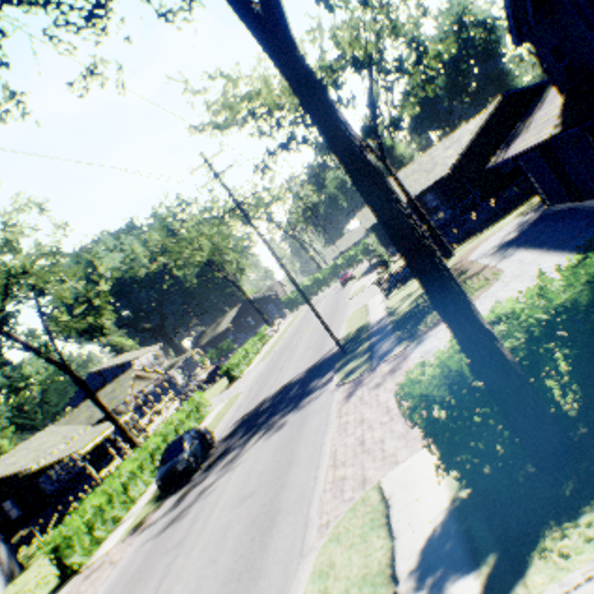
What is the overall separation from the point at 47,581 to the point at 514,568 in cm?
2629

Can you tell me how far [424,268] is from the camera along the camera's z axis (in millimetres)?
8613

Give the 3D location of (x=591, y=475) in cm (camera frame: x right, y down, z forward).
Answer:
(413, 248, 794)

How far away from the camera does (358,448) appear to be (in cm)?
1555

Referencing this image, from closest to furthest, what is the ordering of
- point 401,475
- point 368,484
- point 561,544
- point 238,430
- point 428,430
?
point 561,544, point 428,430, point 401,475, point 368,484, point 238,430

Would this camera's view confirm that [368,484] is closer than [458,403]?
No

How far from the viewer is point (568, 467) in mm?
8314

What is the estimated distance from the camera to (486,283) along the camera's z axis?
23.4 m

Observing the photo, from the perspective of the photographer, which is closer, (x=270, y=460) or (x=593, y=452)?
(x=593, y=452)

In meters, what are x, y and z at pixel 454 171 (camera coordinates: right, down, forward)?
(12.70, -9.92, 46.55)

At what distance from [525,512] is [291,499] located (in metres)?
8.48

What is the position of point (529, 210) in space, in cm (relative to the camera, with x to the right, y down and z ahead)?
(1351, -495, 3335)

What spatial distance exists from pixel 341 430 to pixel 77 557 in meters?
13.9

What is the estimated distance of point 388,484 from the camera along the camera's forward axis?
39.8 feet

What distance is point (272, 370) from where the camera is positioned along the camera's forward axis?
45.2 meters

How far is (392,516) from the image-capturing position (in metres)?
10.7

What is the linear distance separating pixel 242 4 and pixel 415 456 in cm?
910

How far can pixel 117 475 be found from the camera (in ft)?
102

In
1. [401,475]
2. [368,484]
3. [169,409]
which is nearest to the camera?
[401,475]

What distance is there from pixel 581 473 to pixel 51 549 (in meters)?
23.1

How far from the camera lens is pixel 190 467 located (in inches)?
1078

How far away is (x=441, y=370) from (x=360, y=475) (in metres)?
5.27
